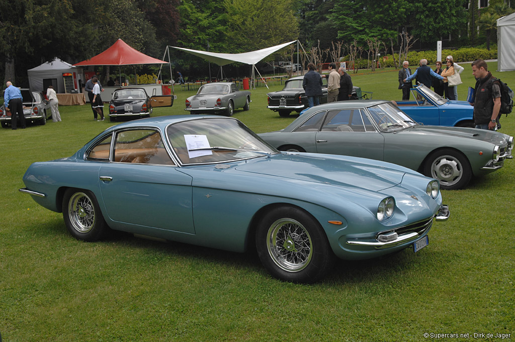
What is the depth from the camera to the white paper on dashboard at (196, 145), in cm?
489.1
